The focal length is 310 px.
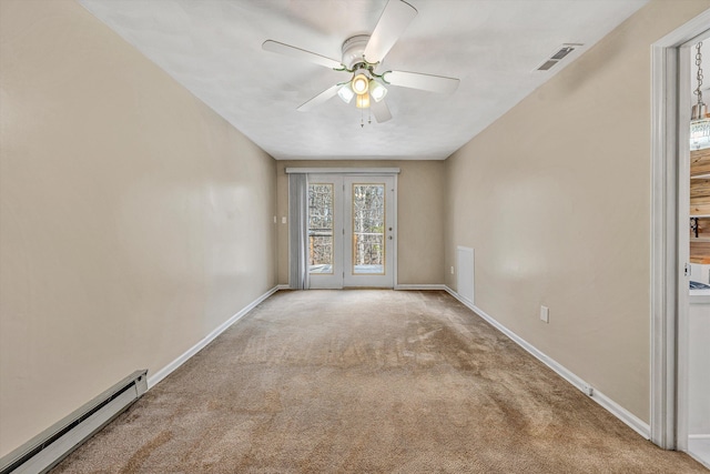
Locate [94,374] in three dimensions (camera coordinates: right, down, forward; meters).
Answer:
(-1.47, 0.78, 1.77)

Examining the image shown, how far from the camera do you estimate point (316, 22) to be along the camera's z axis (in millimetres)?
1805

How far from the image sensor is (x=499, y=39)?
1.99 metres

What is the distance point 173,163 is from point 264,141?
197 cm

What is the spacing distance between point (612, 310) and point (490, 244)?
72.4 inches

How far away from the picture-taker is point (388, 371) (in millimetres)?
2463

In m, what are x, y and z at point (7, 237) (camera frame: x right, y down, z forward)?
(-1.50, 0.00, 1.34)

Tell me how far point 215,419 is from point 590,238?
104 inches

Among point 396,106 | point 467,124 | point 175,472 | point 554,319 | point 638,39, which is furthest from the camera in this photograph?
point 467,124

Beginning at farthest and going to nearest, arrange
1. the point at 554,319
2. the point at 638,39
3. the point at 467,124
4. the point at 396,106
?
the point at 467,124 > the point at 396,106 > the point at 554,319 > the point at 638,39

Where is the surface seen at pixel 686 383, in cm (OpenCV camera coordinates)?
(167, 74, 157)

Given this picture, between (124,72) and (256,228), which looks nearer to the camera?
(124,72)

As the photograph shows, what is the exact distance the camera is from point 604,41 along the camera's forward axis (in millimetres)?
1955

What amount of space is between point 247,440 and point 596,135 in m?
2.77

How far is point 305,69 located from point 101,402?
2483mm

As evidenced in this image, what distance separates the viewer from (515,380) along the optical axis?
7.54ft

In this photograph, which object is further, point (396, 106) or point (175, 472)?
point (396, 106)

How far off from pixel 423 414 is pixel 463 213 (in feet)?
11.0

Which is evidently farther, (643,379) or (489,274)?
(489,274)

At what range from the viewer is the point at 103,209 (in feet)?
6.05

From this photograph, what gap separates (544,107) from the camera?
2.60 meters

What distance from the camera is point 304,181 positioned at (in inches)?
217

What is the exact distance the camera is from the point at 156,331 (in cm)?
231
